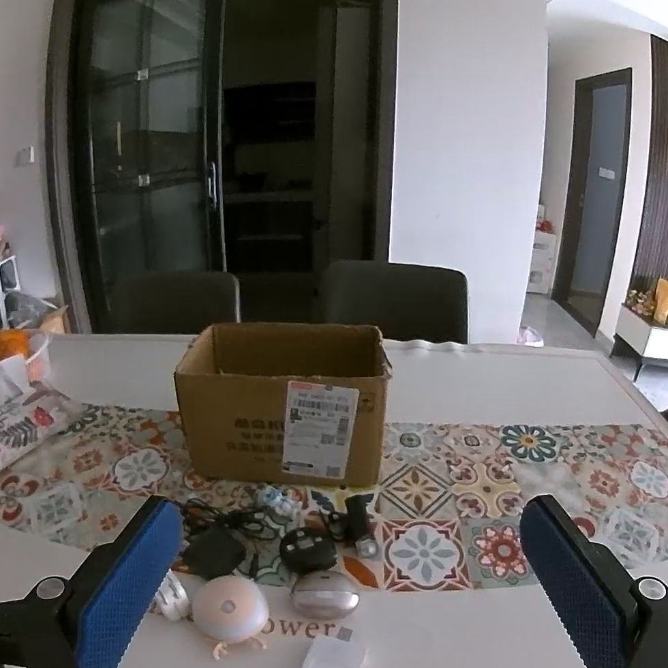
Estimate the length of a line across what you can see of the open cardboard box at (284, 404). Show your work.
Real size ≈ 23.2 cm
Edges: (177, 401), (385, 407)
Size in the image = √((385 - 177)² + (407 - 401)²) = 208 px
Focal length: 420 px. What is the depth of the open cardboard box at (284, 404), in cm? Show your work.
Distance from the camera = focal length · real size / size in the image = 420 · 23.2 / 208 = 46.8 cm
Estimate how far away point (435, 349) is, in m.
0.86
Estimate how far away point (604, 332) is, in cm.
270.8
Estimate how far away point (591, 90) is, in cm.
254.5
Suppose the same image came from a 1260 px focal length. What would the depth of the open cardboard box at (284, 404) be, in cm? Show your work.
Distance from the camera = focal length · real size / size in the image = 1260 · 23.2 / 208 = 140.5 cm
